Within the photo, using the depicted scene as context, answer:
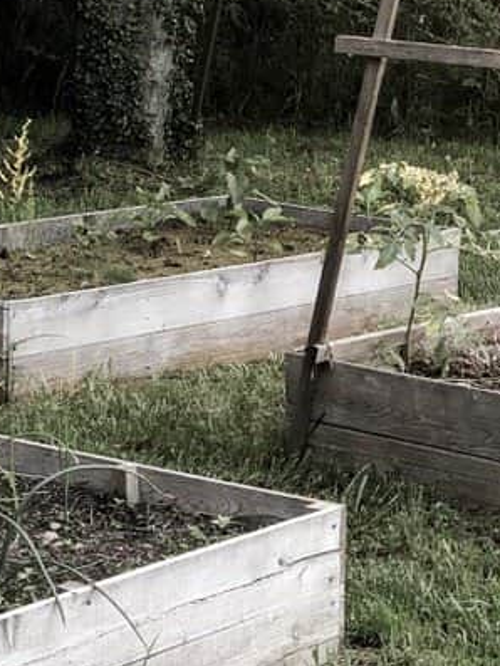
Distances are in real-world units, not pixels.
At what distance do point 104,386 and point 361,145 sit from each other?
1.39 m

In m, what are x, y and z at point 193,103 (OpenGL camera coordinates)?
(-0.37, 1.49, -11.65)

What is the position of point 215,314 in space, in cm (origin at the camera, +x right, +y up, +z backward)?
(-11, 6, -595)

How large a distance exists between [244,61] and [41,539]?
901 centimetres

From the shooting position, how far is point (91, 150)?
977 centimetres

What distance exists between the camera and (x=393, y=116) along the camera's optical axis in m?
11.6

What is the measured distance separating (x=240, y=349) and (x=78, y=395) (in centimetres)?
76

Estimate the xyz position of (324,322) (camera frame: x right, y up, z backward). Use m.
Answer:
(0.20, 0.03, -4.78)

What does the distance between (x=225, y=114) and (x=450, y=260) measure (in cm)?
566

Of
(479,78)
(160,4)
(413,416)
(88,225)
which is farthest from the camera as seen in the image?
(479,78)

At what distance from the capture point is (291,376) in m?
4.88

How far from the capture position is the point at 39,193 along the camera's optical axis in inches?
351

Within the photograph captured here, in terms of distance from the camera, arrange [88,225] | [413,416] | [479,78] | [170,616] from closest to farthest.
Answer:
[170,616], [413,416], [88,225], [479,78]

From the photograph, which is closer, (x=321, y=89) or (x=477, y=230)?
(x=477, y=230)

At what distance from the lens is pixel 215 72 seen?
12232mm

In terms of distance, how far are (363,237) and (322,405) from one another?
0.59 m

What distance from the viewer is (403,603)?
3.89 m

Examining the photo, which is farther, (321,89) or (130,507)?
(321,89)

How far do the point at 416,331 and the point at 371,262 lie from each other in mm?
1360

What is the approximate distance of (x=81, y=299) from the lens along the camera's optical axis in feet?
18.3

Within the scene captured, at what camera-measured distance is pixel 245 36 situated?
12.3 meters

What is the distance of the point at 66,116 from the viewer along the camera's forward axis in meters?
12.1
